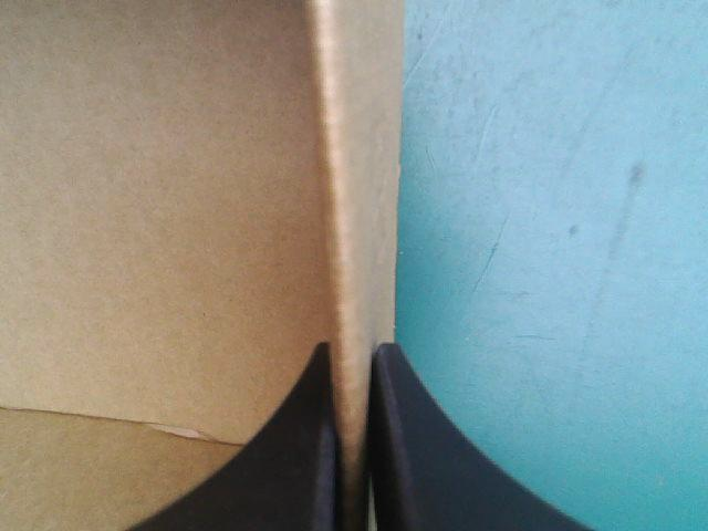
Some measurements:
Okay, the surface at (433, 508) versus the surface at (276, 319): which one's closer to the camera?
The surface at (433, 508)
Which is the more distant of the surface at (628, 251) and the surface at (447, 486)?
The surface at (628, 251)
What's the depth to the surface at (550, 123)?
261 millimetres
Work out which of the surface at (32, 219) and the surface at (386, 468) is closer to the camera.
The surface at (386, 468)
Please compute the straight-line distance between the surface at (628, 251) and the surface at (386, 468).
224 millimetres
